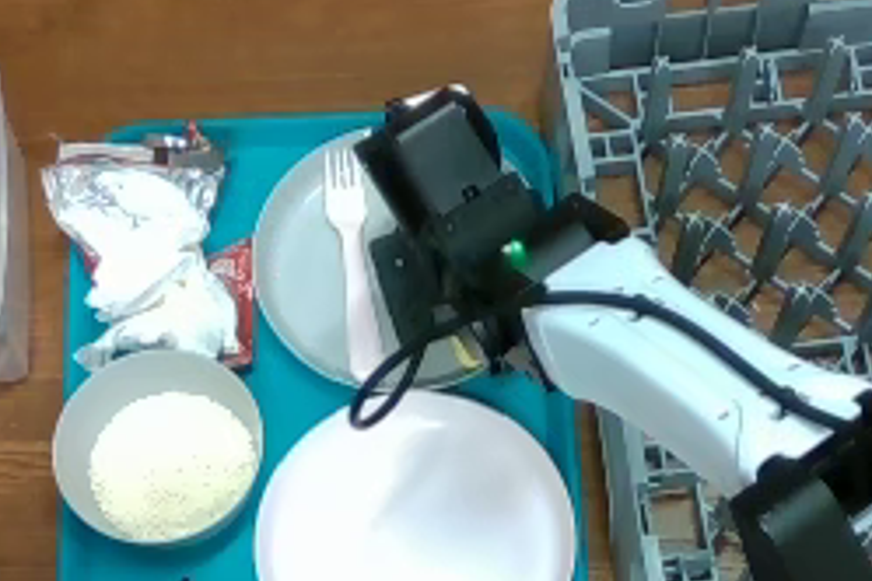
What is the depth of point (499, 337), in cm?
73.0
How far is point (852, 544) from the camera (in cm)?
55.8
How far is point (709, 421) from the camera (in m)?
0.61
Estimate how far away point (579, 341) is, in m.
0.68
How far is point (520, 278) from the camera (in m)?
0.71
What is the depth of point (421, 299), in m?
0.90
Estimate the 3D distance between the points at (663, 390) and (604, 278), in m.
0.08
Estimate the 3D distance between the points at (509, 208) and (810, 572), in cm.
29.2
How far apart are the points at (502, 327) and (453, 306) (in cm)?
2.6
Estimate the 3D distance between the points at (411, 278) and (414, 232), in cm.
9.7
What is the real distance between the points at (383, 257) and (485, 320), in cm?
17.9
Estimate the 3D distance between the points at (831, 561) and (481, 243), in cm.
28.6
